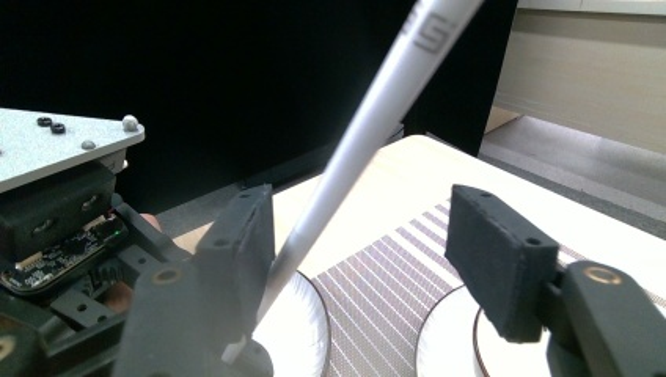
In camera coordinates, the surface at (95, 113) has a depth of 0.999 m.
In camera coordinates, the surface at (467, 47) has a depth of 1.268 m.
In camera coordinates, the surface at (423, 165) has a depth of 0.524 m.
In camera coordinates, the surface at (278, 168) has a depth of 1.567 m.
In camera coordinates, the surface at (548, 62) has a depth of 1.365 m.
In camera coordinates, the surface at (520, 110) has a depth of 1.549 m.
